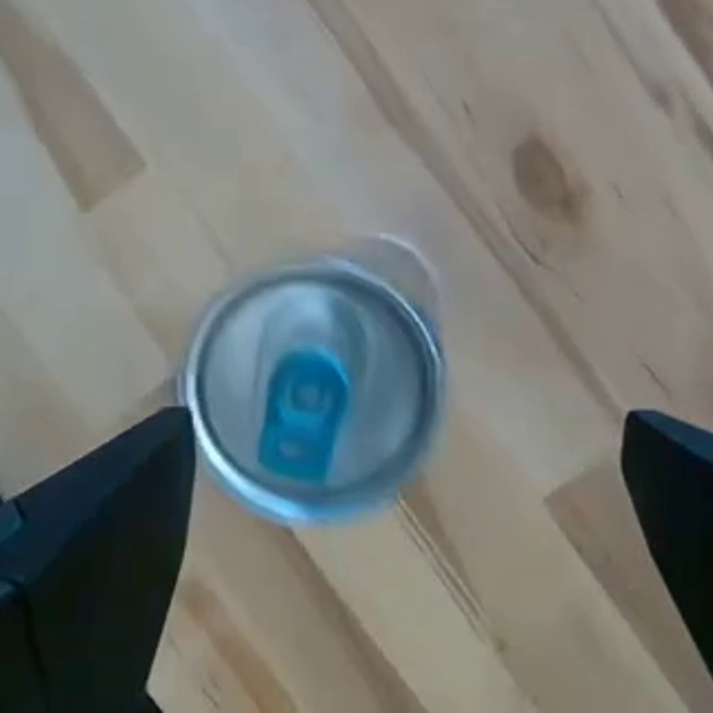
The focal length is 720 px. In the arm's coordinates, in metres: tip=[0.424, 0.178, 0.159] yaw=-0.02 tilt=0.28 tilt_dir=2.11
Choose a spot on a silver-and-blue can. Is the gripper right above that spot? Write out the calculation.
Silver-and-blue can: at (312, 385)
Where the gripper would land: (436, 394)
Offset right in the picture: about -0.024 m
Offset up in the picture: about 0.002 m
Picture right, in the arm's axes = (cos(yaw), sin(yaw)) = (cos(-0.02), sin(-0.02)) = (1.000, -0.020)
Picture up, in the arm's axes = (-sin(yaw), cos(yaw)) = (0.020, 1.000)
Move = offset right * picture right + offset up * picture up = -0.024 * (1.000, -0.020) + 0.002 * (0.020, 1.000) = (-0.024, 0.002) m
New position = tip + move = (0.424, 0.178) + (-0.024, 0.002) = (0.400, 0.180) m
Distance to move = sqrt((-0.024)^2 + 0.002^2) = 0.024 m
Lined up (within 0.02 m)? 0.024 >= 0.02, so no
